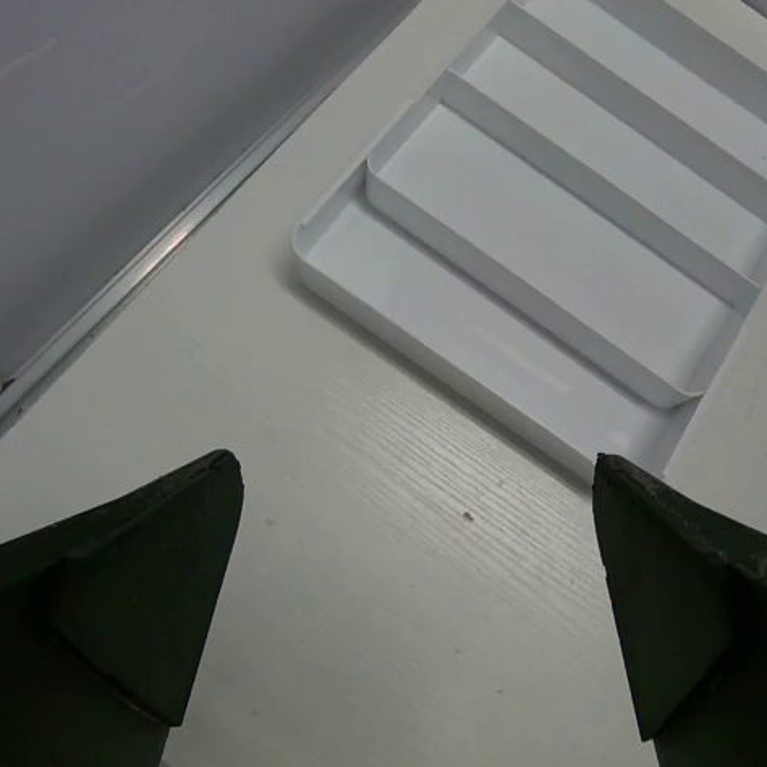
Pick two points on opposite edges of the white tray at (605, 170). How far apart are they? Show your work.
True size ≈ 26.9 cm
Edges: (420, 100), (742, 321)
Size in pixels = √((742 - 420)² + (321 - 100)²) = 391 px
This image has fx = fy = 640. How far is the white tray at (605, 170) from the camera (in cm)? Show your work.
Depth = focal length × true size / size in pixels = 640 × 26.9 / 391 = 44.0 cm
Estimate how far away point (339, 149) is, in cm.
44.6
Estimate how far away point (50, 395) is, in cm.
37.9
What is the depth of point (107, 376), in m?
0.387
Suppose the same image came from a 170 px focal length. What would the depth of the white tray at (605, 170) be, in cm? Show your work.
Depth = focal length × true size / size in pixels = 170 × 26.9 / 391 = 11.7 cm
